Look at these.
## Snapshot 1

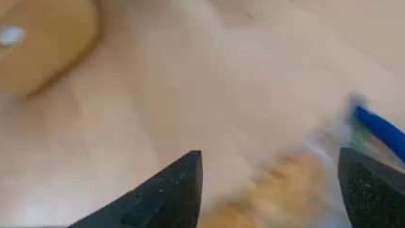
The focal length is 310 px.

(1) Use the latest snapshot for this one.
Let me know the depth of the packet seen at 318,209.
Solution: about 141mm
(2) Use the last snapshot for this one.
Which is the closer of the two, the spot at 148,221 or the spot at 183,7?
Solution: the spot at 148,221
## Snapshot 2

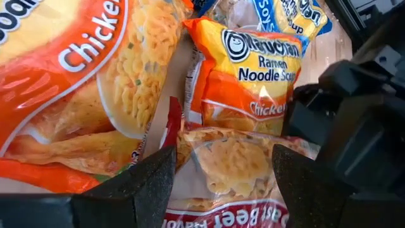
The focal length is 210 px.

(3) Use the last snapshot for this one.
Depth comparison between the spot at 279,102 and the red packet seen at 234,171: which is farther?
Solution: the spot at 279,102
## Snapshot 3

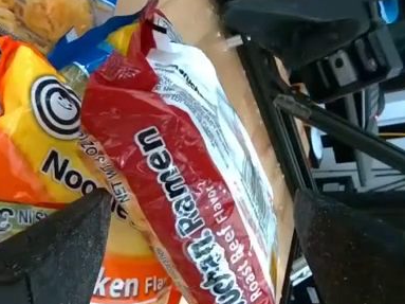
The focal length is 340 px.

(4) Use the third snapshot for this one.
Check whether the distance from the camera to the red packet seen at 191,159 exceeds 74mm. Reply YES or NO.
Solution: YES
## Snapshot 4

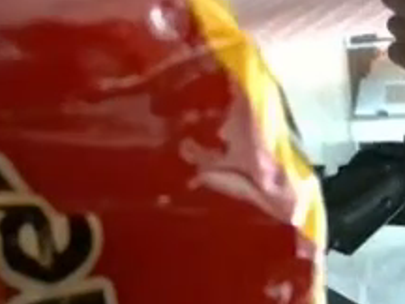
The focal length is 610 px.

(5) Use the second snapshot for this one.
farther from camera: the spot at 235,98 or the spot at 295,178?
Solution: the spot at 235,98
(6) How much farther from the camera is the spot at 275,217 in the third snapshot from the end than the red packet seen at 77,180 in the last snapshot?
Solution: 73mm
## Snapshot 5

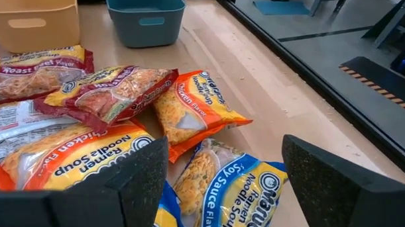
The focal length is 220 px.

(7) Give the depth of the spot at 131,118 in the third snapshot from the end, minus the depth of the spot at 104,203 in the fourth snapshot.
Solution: 54mm
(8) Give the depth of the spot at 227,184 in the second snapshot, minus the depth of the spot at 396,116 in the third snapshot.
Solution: -2767mm
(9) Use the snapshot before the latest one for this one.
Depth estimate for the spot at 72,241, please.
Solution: about 51mm
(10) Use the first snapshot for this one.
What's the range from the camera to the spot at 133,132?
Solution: about 237mm
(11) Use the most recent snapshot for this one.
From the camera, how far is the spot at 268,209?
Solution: about 203mm
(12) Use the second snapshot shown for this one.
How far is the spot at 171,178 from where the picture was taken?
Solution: about 94mm
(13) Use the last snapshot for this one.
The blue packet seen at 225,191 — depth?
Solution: about 204mm
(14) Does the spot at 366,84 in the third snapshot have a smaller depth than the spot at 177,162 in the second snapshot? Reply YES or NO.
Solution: NO
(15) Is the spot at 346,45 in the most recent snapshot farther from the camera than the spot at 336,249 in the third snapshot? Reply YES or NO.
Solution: YES
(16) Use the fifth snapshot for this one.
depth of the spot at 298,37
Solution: about 2303mm
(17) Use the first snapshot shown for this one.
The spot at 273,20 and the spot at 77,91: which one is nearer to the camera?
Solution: the spot at 273,20
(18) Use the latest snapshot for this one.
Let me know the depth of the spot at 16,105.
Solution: about 254mm
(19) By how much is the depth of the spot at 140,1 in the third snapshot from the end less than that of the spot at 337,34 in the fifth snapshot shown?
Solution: 2214mm
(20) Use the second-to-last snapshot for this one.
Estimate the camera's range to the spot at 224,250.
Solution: about 54mm
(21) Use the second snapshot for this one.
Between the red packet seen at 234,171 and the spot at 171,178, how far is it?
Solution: about 41mm
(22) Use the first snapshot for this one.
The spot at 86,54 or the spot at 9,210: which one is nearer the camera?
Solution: the spot at 9,210
